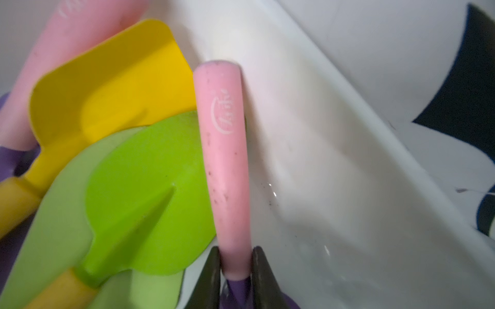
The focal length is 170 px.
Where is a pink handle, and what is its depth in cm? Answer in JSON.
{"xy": [217, 75], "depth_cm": 7.0}
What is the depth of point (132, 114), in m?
0.10
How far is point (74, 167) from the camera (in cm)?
8.8
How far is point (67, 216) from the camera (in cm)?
8.3
